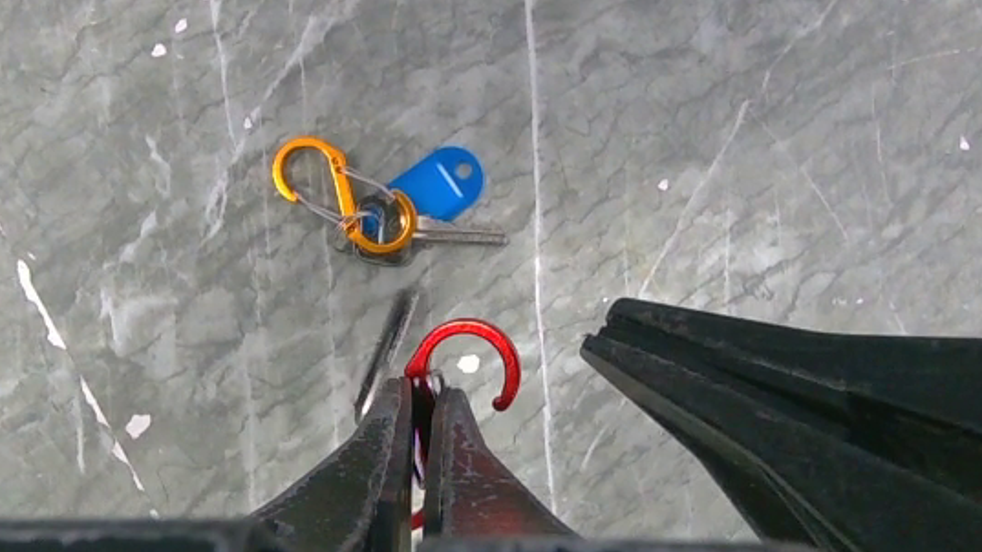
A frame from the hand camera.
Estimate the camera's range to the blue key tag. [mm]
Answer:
approximately 246 millimetres
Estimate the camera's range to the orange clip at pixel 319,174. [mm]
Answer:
approximately 241 millimetres
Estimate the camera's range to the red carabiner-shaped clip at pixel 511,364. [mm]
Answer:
approximately 148 millimetres
